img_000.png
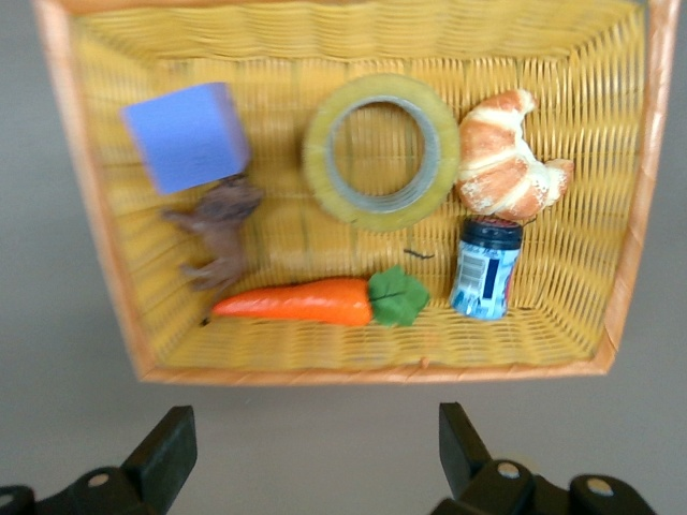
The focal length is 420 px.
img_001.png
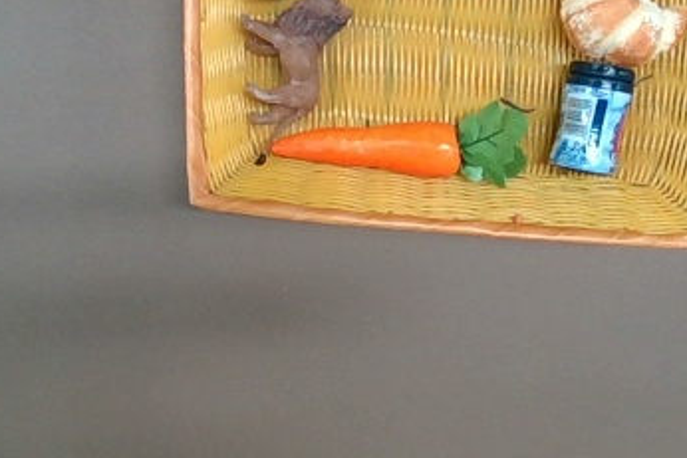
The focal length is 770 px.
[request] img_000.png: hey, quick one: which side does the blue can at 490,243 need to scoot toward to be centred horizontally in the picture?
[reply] left
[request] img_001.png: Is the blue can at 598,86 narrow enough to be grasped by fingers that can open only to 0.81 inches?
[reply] no
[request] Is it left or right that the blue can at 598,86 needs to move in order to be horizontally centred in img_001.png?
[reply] left
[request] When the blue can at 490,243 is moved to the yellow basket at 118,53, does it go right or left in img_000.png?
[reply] left
